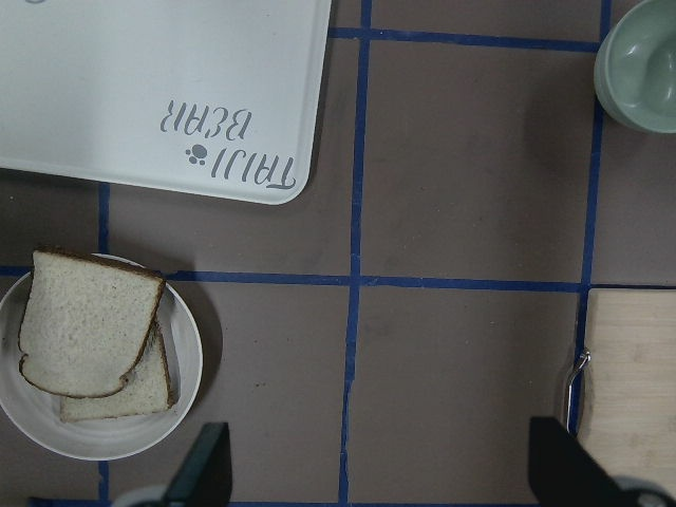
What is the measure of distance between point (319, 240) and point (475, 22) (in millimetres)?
256

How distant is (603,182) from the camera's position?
0.488 metres

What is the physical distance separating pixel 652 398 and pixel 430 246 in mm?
271

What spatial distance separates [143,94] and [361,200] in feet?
0.746

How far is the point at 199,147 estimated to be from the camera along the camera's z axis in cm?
46.5

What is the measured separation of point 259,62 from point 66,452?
0.412 m

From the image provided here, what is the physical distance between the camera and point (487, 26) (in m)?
0.469

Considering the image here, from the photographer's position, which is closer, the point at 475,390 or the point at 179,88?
the point at 179,88

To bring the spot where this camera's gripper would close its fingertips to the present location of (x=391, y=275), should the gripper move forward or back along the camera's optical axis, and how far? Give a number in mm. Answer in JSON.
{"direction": "forward", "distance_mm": 326}

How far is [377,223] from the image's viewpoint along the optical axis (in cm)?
48.1

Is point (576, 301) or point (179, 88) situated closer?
point (179, 88)

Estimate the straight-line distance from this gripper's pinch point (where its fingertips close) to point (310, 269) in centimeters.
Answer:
32.7

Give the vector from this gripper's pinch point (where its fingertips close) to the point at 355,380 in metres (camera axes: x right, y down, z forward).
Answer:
(0.004, 0.070, 0.334)

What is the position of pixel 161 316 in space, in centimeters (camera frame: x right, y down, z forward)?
(-17.4, 6.1, 47.6)

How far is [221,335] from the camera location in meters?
0.485

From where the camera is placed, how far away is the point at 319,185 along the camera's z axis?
475mm

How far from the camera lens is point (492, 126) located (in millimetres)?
478

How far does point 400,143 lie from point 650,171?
253mm

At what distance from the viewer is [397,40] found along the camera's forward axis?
1.531 ft

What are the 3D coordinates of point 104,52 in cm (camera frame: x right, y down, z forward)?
(-21.8, -18.6, 45.3)

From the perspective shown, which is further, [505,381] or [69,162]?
[505,381]

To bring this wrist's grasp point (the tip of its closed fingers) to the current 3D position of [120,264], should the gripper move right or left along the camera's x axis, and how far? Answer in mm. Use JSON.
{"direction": "left", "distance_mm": 205}

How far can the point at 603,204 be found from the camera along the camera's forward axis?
49.0 centimetres

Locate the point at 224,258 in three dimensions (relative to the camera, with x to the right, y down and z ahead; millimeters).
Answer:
(-112, 5, 477)

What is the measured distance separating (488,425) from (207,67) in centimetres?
44.8
